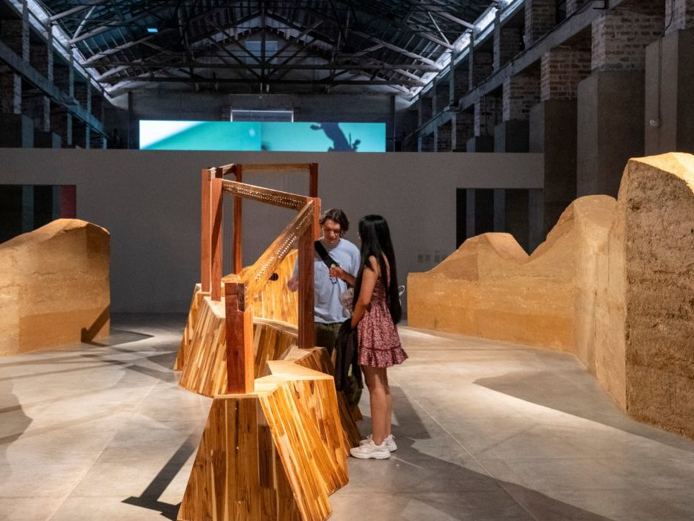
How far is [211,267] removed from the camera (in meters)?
6.99

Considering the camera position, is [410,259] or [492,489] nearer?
[492,489]

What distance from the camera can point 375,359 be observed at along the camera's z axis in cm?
435

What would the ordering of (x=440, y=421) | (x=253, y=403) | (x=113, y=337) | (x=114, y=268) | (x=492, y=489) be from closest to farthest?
1. (x=253, y=403)
2. (x=492, y=489)
3. (x=440, y=421)
4. (x=113, y=337)
5. (x=114, y=268)

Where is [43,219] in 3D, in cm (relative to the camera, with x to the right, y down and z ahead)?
(-790, -108, 2082)

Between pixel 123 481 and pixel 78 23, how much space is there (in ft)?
65.5

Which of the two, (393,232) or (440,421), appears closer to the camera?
(440,421)

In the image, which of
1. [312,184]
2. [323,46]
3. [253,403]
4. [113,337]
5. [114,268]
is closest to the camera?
[253,403]

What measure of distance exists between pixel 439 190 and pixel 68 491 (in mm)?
11491

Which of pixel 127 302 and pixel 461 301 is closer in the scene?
pixel 461 301

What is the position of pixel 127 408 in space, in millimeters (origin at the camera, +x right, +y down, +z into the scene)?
(-1618, 1089, 5921)

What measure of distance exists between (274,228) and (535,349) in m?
5.91

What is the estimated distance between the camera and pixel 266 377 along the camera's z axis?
12.6 feet

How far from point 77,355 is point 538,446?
17.9 feet

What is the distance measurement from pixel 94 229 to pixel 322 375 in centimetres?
667

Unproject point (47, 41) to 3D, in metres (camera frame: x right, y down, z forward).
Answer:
(-7.44, -5.46, 19.90)

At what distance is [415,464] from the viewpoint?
448cm

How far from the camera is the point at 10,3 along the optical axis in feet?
57.3

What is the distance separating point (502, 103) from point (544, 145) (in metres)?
5.02

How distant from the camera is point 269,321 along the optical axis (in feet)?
21.7

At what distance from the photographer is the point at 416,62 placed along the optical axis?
24.8 metres

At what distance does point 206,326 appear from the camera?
6.29 metres

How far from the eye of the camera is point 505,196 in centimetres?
1922
